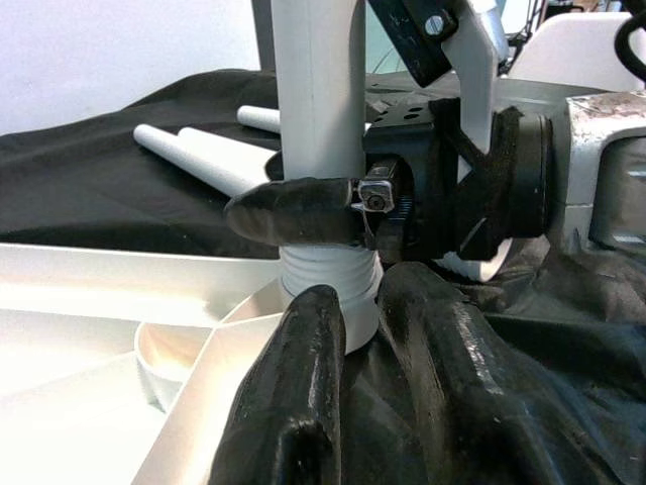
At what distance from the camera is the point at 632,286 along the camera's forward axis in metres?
0.200

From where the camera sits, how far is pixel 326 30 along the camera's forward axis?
140mm

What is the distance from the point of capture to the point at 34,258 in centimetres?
22.9

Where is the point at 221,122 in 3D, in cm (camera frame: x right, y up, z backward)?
(-12.2, 13.7, -46.4)

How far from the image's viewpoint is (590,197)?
0.135 metres

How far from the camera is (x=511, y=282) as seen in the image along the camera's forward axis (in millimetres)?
207

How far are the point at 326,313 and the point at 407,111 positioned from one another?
0.334 ft

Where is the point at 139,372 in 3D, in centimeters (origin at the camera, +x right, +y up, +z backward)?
(-7.5, -5.1, -16.0)

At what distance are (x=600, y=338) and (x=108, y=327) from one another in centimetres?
21.5

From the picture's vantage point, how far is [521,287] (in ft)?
0.669

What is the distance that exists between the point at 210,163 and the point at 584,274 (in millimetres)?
256

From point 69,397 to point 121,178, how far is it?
241 millimetres

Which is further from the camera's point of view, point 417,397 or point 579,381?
point 579,381

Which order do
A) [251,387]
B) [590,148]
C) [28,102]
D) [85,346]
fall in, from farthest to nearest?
[28,102]
[85,346]
[590,148]
[251,387]

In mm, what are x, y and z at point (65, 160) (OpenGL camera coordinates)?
(-256, 80, -392)

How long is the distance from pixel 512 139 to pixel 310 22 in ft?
0.268

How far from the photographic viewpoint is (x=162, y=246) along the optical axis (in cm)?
26.5

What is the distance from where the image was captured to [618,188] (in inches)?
5.10

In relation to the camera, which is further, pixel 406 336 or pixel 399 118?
pixel 399 118

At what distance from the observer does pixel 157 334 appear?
171 millimetres

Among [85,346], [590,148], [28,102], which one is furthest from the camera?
[28,102]

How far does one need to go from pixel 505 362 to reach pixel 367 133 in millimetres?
108

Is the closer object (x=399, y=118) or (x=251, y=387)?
(x=251, y=387)
